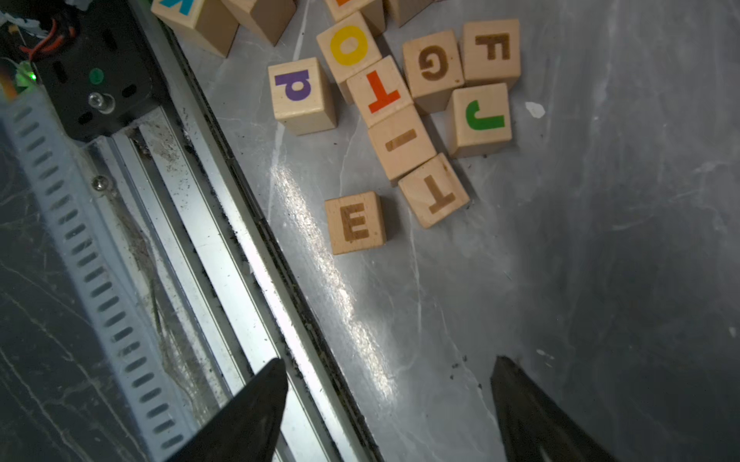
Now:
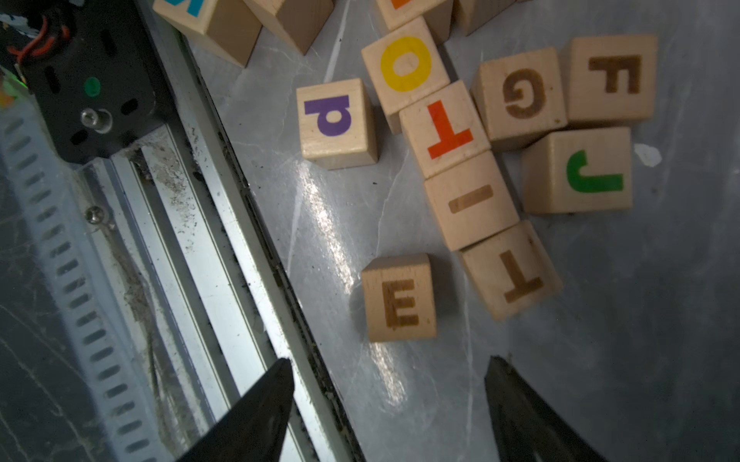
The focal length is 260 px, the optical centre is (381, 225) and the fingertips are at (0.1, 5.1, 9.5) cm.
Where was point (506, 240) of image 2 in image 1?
[428, 168]
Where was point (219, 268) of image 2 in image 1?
[210, 221]
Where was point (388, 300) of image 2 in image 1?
[345, 221]
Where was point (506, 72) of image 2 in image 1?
[420, 48]
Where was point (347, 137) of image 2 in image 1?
[308, 100]
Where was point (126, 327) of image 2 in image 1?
[130, 277]
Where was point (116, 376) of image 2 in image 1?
[122, 321]
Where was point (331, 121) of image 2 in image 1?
[295, 89]
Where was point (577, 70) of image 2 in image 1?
[468, 45]
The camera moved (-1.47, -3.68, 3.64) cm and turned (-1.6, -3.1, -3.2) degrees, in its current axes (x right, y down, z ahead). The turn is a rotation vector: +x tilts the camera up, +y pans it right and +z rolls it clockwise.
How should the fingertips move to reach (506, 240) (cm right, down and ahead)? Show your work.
Same point in image 1: (428, 168)
Lens distortion: small
Corrected for the turn = (428, 168) rotated by (1.6, 3.1, 3.2) degrees = (446, 163)
Parallax in y = 163 - 240 = -77 px
Pixels from centre = 163 - 225 = -62 px
Depth = (focal length · move down - pixels from centre · move ahead) / parallax = (260 · (-3.68) - (-62) · 3.64) / (-77) = (-956.8 - (-225.68)) / (-77) = -731.12 / (-77) = 9.5 cm
Right of the camera = (x - centre x) · depth / focal length = (506 - 381) · 9.5 / 260 = 4.6 cm
Down from the camera = (y - centre y) · depth / focal length = (240 - 225) · 9.5 / 260 = 0.5 cm
From the fingertips = (right, down, depth) - fingertips = (4.6, 0.5, 9.5) - (0.1, 5.1, 9.5) = (4.5, -4.6, 0.0) cm
Between the fingers? no
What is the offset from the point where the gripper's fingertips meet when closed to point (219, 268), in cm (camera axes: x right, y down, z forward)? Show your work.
Same point in image 1: (210, 221)
Lens distortion: small
Corrected for the turn = (210, 221) rotated by (1.6, 3.1, 3.2) degrees = (230, 205)
Parallax in y = 205 - 268 = -63 px
Pixels from centre = 205 - 225 = -20 px
Depth = (focal length · move down - pixels from centre · move ahead) / parallax = (260 · (-3.68) - (-20) · 3.64) / (-63) = (-956.8 - (-72.8)) / (-63) = -884 / (-63) = 14.0 cm
Right of the camera = (x - centre x) · depth / focal length = (219 - 381) · 14.0 / 260 = -8.7 cm
Down from the camera = (y - centre y) · depth / focal length = (268 - 225) · 14.0 / 260 = 2.3 cm
From the fingertips = (right, down, depth) - fingertips = (-8.7, 2.3, 14.0) - (0.1, 5.1, 9.5) = (-8.8, -2.8, 4.5) cm
Between the fingers? no
